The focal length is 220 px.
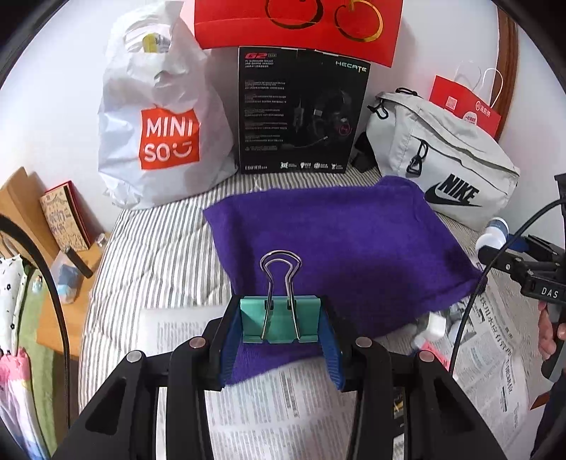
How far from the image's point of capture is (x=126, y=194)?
27.9 cm

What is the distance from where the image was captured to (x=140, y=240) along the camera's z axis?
27.5 centimetres

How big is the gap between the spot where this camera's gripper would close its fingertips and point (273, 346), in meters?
0.06

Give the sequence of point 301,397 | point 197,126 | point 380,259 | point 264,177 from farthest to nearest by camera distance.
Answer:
1. point 264,177
2. point 380,259
3. point 197,126
4. point 301,397

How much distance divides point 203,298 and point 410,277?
0.857 feet

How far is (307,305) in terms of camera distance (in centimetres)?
10.5

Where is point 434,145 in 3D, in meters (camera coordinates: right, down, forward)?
(0.274, -0.177, 0.283)

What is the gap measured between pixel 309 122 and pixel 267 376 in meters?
0.36

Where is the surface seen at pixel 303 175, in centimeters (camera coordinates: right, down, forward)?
(4.4, -13.3, 39.4)

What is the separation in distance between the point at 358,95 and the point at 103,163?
1.402ft

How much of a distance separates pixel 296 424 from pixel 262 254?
0.19 meters

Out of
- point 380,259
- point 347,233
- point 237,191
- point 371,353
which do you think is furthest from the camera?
point 237,191

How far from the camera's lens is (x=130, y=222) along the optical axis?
296mm

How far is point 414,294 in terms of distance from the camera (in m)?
0.23

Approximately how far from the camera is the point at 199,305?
0.22 meters

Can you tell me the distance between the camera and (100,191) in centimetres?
41.9

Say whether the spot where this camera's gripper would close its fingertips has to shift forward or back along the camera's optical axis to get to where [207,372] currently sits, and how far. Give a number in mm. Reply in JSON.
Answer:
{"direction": "back", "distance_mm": 68}

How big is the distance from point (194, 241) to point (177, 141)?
136 millimetres

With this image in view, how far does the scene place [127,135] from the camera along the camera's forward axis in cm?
21.5

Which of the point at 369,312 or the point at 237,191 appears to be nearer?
the point at 369,312

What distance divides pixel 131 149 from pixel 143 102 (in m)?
0.07

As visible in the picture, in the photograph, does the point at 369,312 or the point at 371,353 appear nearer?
the point at 371,353

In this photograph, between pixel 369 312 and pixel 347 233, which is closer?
pixel 369 312

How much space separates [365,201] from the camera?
32.3 cm

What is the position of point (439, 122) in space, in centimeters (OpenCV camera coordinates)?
(28.5, -22.0, 26.4)

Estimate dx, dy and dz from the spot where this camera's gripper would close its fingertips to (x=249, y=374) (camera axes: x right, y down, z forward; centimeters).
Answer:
(-2.7, 8.1, 3.9)

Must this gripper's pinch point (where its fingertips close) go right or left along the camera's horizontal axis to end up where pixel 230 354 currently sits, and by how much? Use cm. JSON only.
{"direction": "left", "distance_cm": 2.0}
